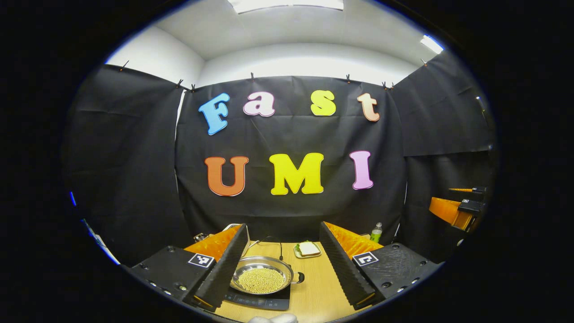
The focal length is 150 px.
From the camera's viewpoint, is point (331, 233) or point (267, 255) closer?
point (331, 233)

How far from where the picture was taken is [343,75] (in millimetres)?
996

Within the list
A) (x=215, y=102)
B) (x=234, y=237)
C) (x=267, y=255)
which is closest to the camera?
(x=234, y=237)

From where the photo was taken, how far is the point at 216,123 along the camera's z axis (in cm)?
96.1

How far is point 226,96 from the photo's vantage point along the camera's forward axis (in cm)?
97.8

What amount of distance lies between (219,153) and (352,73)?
4.639 feet

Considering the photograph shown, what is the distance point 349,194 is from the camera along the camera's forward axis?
0.911 m

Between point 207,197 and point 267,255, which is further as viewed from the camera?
point 207,197

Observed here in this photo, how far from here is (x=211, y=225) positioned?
34.91 inches

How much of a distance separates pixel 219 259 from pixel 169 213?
1.083 m

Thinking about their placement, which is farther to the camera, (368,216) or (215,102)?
(215,102)

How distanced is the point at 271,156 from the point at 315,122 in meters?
0.412

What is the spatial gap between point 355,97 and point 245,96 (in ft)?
2.890

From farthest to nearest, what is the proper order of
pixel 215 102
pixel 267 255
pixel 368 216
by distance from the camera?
pixel 215 102 > pixel 368 216 > pixel 267 255

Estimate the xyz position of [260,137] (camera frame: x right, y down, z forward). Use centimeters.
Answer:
(-17.2, -20.8, 96.3)

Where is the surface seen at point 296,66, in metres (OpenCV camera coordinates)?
(0.102, -1.037, 1.043)

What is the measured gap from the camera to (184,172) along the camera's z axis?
2.904ft

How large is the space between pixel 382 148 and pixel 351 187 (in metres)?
0.436

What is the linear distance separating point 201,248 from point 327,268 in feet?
2.386

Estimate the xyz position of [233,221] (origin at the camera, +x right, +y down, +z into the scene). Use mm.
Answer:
(-368, 467, 897)

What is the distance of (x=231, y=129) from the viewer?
0.967 metres

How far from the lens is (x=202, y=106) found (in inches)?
37.90

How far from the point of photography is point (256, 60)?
1.088 metres
